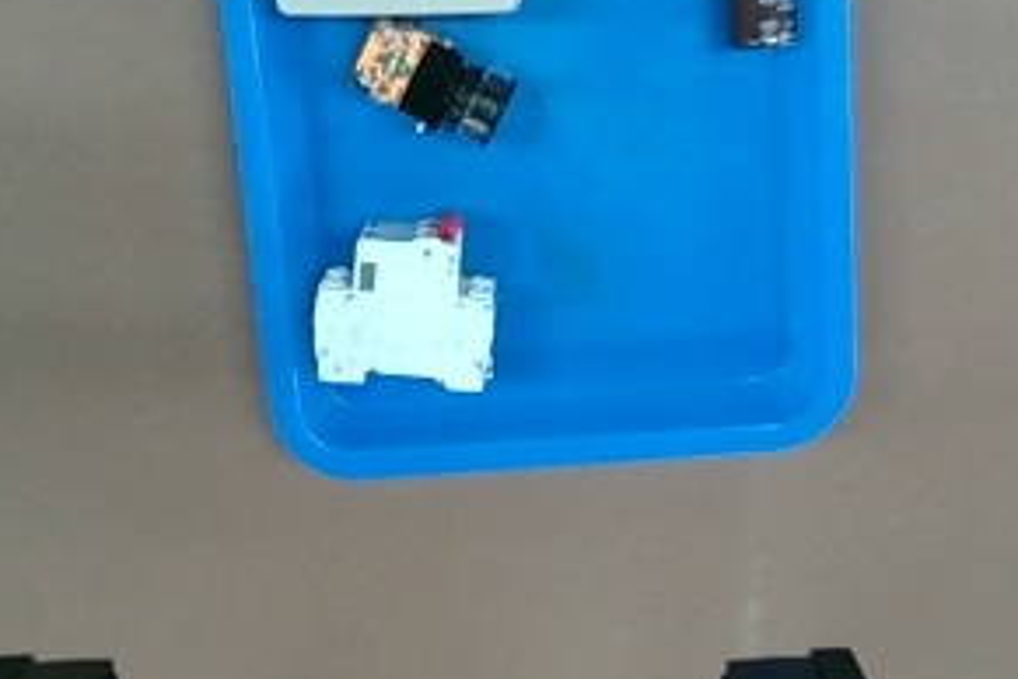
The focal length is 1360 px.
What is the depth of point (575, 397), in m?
0.635
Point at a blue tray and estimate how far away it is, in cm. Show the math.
Pixel: (655, 201)
Opposite edges: (231, 102), (848, 57)
Apparent span = √((848 − 231)² + (102 − 57)²) = 619 px
True span ≈ 26.4 cm
Depth = focal length × true span / apparent span = 1360 × 26.4 / 619 = 58.0 cm
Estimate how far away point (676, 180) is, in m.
0.617
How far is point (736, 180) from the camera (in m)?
0.617
